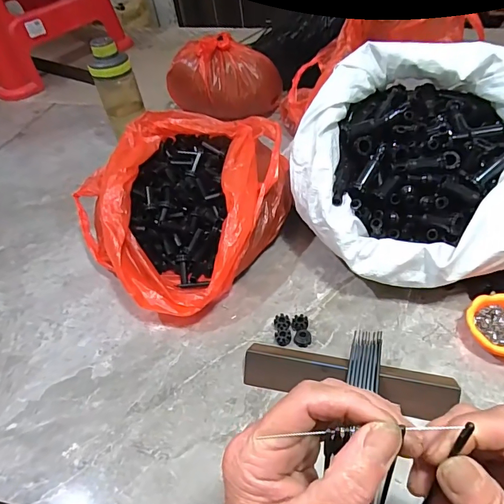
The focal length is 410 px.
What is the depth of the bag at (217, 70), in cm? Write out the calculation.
Edge pixels: (166, 77), (281, 78)
True span ≈ 22.5 cm
Apparent span = √((281 − 166)² + (78 − 77)²) = 115 px
Depth = focal length × true span ÷ apparent span = 410 × 22.5 ÷ 115 = 80.2 cm
